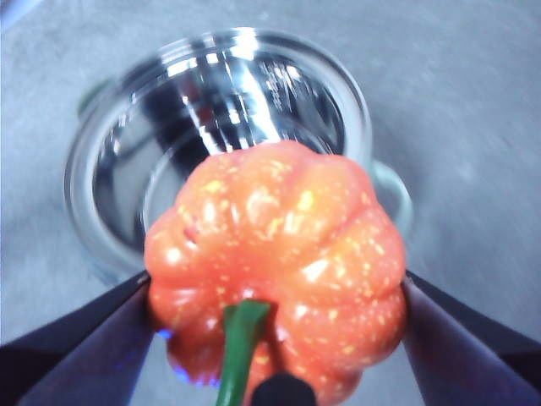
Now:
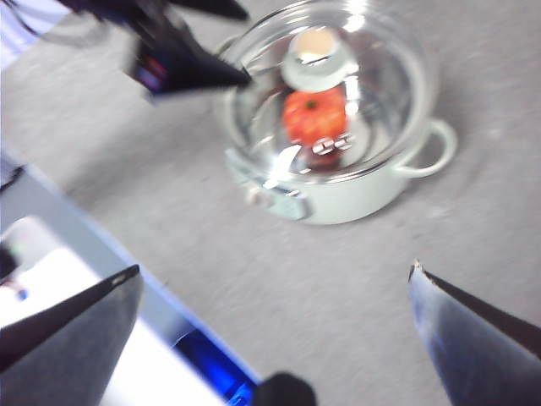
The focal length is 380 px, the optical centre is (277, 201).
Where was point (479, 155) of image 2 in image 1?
[448, 202]
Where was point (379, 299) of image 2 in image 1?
out of view
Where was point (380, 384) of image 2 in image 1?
out of view
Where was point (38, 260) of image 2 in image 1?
out of view
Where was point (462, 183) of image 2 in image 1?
[432, 243]
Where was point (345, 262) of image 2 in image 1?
hidden
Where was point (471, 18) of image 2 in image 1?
[413, 35]
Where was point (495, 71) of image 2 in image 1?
[452, 93]
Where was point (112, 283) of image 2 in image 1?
on the gripper
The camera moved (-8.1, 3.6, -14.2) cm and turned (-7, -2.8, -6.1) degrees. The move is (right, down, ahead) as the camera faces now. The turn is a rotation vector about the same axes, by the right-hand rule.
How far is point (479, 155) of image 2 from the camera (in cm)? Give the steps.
Same point in image 1: (448, 202)
Lens distortion: small
Corrected for the turn = (448, 202) rotated by (7, 2.8, 6.1) degrees = (473, 175)
Shift in y = 175 − 155 = 20 px
Pixels from centre = 175 − 201 = -26 px
Depth = (focal length × move down − pixels from centre × move ahead) ÷ shift = (380 × 3.6 − (-26) × (-14.2)) ÷ 20 = (1368 − 369.2) ÷ 20 = 998.8 ÷ 20 = 49.9 cm
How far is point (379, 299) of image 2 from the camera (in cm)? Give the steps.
Same point in image 1: out of view, so can't triangulate
Depth by eye ≈ 45.4 cm
